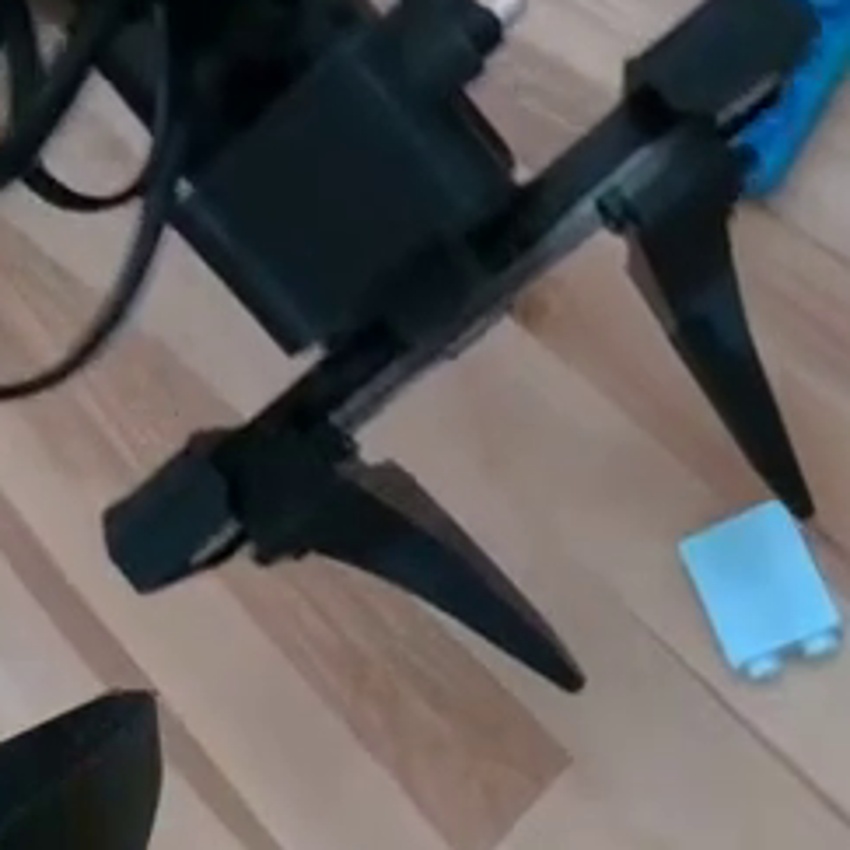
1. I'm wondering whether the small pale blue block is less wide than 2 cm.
no
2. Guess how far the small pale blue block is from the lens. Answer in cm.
31.2 cm
